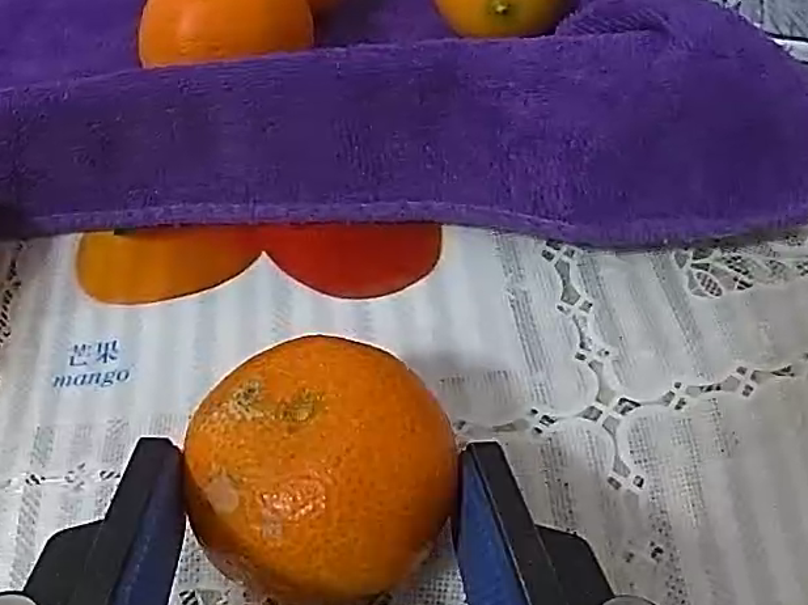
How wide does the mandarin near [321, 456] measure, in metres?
~0.037 metres

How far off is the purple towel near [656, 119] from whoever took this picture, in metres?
~0.140 metres

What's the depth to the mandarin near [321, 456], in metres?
~0.103 metres

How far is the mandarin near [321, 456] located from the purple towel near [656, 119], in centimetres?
~8.9 centimetres

